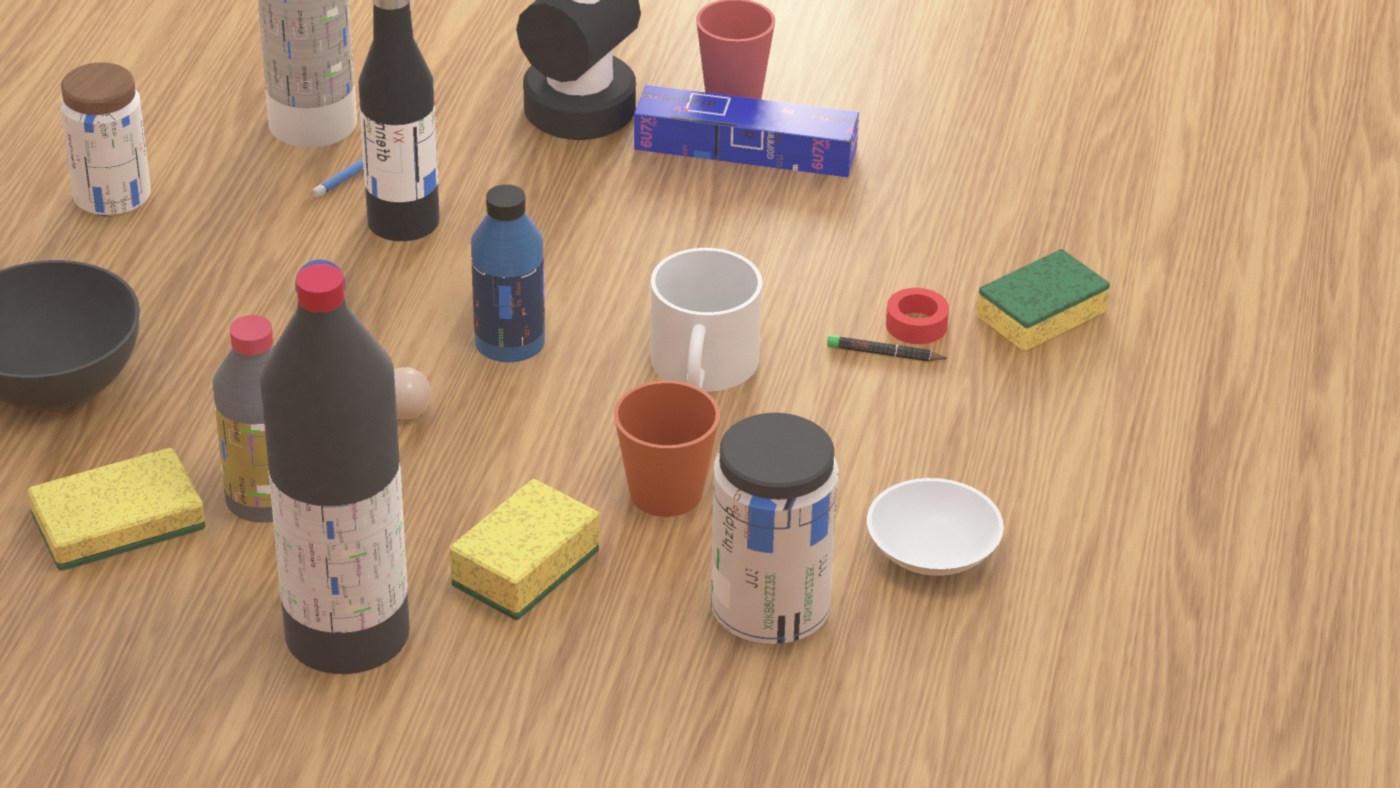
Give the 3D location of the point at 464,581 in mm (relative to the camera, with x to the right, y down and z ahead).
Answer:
(-168, 134, 2185)

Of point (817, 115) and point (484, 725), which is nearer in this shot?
point (484, 725)

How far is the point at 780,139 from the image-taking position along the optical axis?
2.589 m

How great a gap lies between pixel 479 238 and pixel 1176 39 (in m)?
0.767

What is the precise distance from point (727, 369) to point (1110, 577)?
34.8 centimetres

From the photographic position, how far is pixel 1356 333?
2.445m

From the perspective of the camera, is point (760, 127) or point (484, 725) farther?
point (760, 127)

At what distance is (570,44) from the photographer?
2577 millimetres

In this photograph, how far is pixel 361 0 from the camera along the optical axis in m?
2.806

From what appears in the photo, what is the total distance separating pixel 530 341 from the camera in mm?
2393

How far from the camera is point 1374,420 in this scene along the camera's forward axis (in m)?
2.361

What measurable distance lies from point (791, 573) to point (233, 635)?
0.396 metres

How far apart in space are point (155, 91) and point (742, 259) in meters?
0.614

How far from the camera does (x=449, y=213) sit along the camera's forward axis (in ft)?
8.370

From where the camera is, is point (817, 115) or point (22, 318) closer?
point (22, 318)

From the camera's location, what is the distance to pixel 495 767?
206.1cm

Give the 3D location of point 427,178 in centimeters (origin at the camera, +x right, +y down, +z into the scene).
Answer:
(-22.2, -17.5, 249.3)
